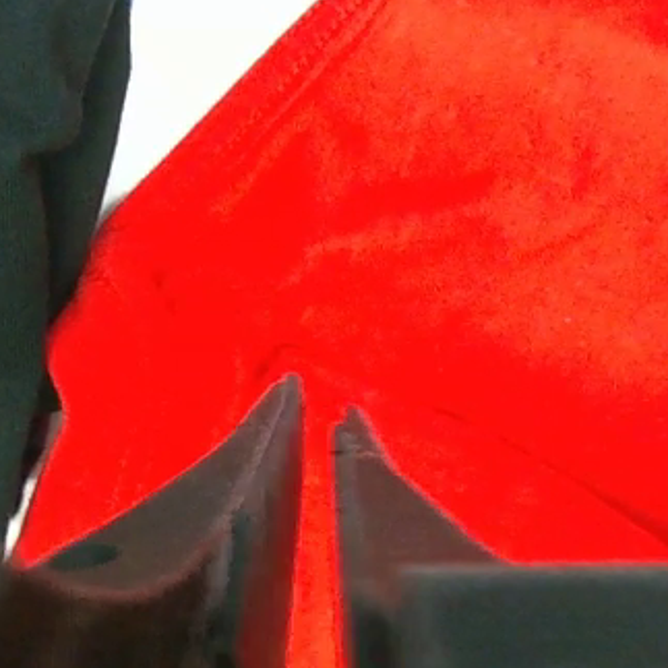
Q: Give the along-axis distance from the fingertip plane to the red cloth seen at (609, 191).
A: 80mm
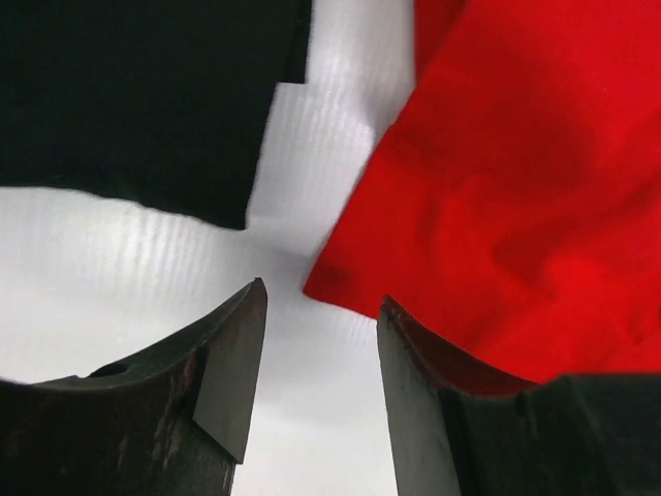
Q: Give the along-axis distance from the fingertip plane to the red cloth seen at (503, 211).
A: 30mm
